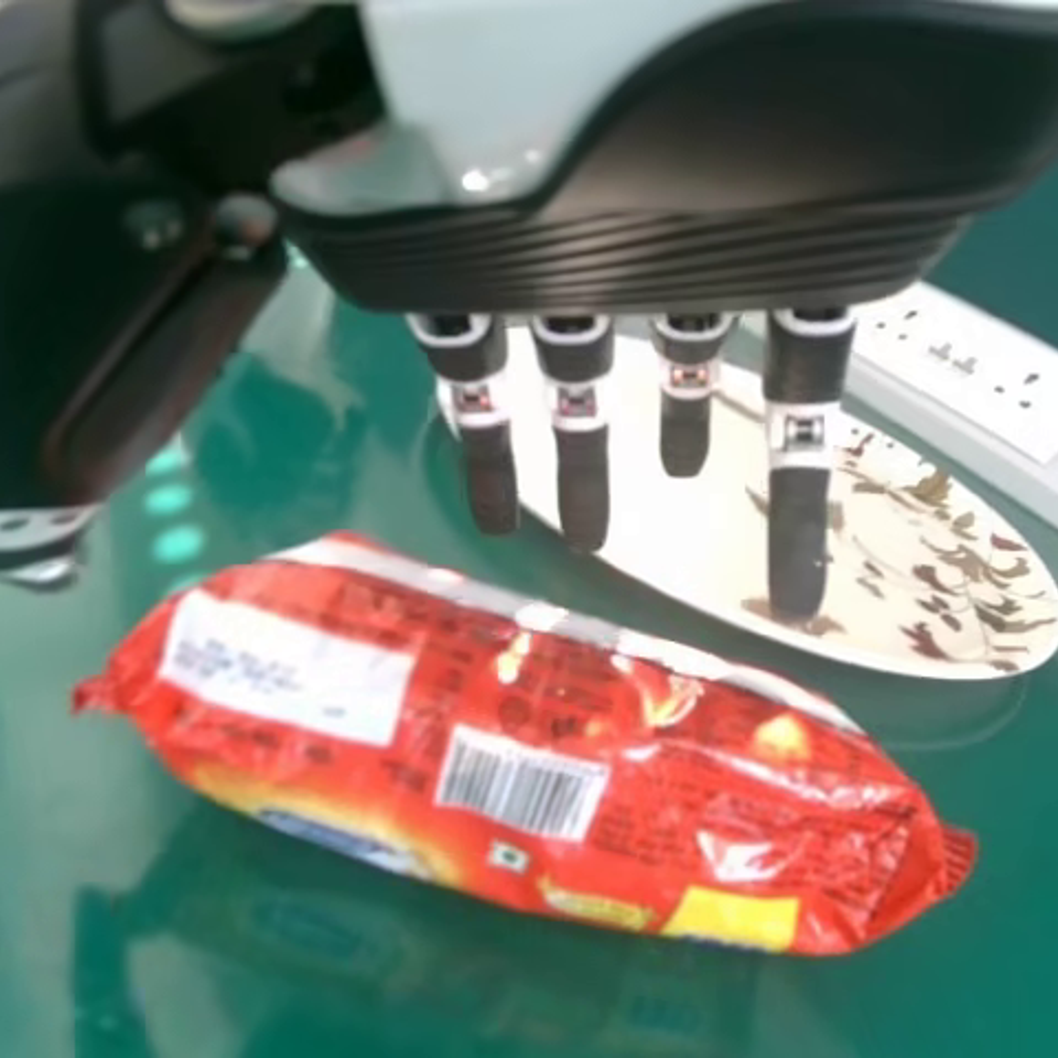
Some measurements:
What's the minimum gripper opening that fits around the packet (inches)? 2.1in
